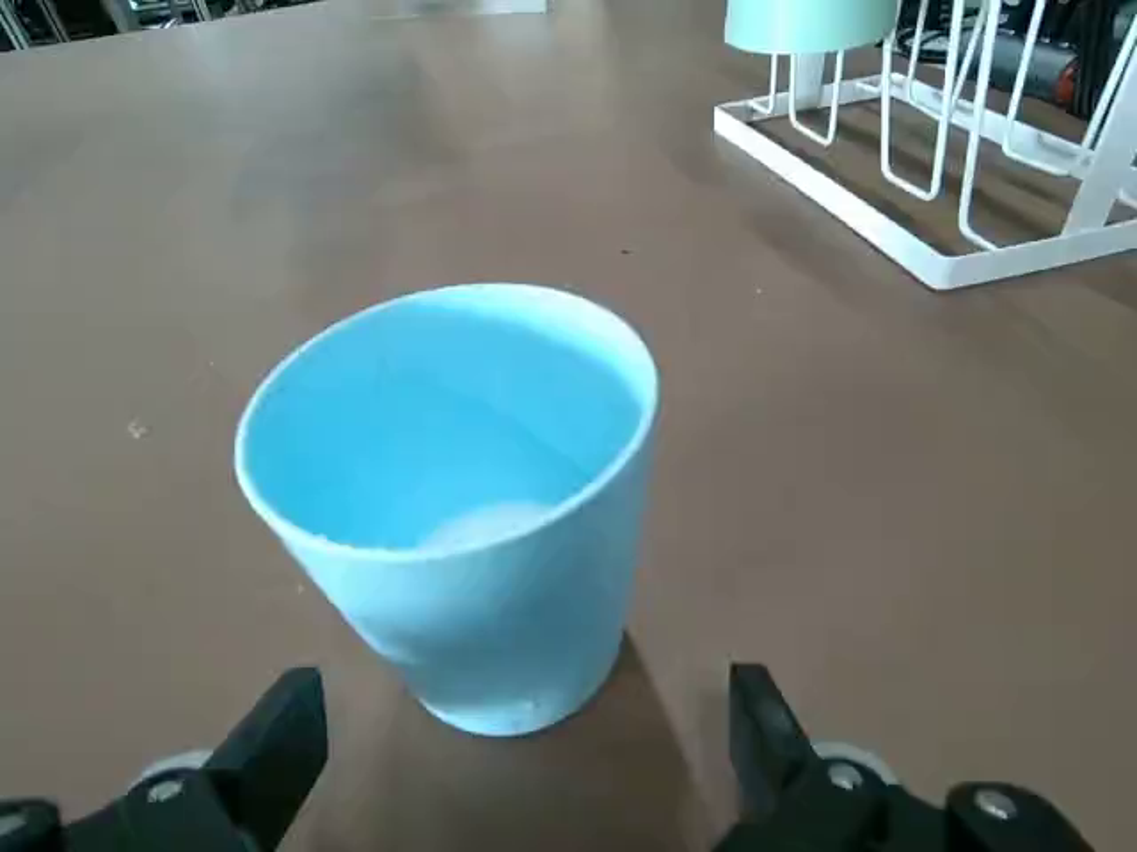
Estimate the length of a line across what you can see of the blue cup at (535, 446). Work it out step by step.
Real size ≈ 7.3 cm
Edge pixels: (338, 611), (649, 352)
Apparent size = √((649 - 338)² + (611 - 352)²) = 405 px
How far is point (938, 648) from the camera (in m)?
0.17
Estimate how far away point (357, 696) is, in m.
0.17
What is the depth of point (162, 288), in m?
0.35
